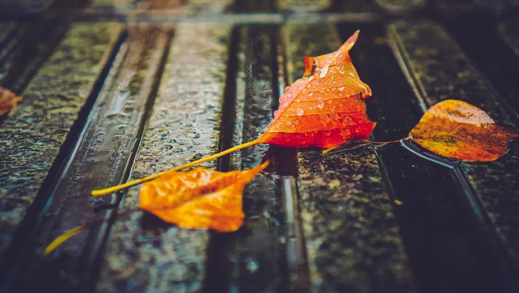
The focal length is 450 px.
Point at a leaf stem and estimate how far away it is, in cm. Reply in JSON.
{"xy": [176, 168], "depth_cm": 17.7}
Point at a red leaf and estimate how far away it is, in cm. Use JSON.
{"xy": [310, 111], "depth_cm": 17.8}
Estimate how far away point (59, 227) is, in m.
0.17
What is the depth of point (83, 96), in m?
0.22
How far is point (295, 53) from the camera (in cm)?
24.5
